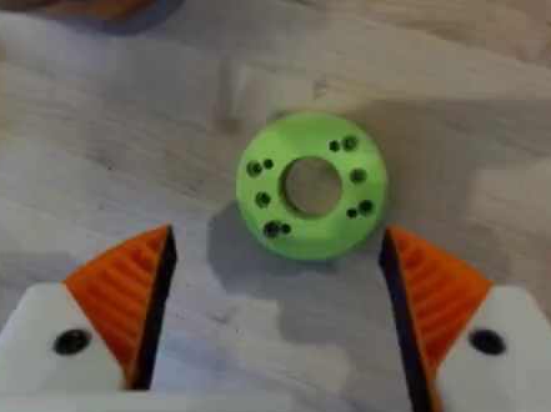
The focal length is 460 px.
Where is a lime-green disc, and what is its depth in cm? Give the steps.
Pixel: (309, 135)
Opposite edges: (236, 186), (386, 186)
Size in the image = 386 − 236 = 150 px
Physical size ≈ 8.8 cm
Distance = focal length × physical size / size in the image = 460 × 8.8 / 150 = 27.0 cm
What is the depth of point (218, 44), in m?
0.286
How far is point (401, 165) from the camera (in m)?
0.278
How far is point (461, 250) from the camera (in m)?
0.279
